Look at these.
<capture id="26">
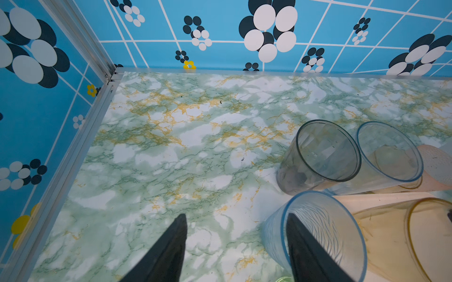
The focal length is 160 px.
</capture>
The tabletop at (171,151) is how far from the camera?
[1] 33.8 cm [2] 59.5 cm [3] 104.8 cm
1
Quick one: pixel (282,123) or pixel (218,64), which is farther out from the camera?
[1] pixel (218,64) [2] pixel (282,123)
1
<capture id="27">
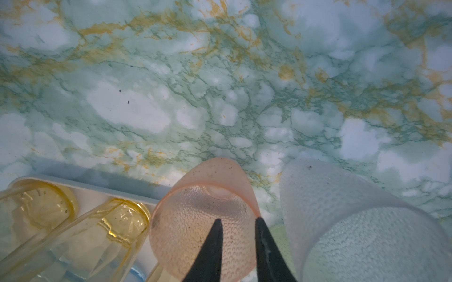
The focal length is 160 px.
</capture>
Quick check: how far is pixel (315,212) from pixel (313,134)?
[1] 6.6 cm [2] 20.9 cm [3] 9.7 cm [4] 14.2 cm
3
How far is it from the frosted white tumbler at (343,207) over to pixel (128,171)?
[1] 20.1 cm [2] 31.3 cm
1
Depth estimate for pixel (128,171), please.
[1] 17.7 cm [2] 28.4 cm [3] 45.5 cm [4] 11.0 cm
1
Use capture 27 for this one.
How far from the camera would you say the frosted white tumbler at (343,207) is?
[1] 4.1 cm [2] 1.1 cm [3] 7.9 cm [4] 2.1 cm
3
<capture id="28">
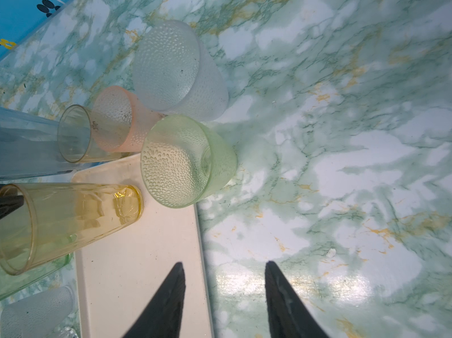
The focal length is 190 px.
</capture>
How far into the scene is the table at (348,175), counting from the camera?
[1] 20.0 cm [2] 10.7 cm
1
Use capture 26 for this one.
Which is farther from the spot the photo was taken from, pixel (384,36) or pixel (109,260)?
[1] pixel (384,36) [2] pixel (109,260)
1
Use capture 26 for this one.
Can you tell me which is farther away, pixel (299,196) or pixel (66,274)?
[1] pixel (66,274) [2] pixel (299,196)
1
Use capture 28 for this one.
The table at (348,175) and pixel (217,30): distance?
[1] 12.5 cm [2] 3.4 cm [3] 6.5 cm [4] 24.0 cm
4
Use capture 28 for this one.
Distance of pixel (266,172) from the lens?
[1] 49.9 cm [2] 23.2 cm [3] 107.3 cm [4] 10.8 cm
2
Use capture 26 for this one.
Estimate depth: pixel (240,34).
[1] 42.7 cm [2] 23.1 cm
1
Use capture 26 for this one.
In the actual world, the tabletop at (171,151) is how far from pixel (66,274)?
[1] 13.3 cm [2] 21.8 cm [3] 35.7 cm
2
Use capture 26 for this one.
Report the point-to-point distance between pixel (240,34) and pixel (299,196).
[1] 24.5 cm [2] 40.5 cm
2
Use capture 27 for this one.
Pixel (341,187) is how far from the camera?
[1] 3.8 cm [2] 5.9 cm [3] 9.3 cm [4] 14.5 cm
3
